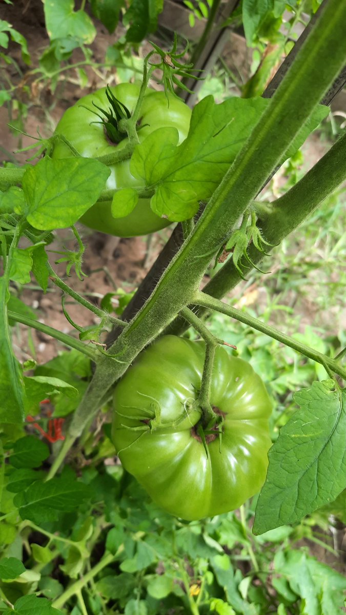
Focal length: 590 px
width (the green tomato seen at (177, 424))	9.1 centimeters
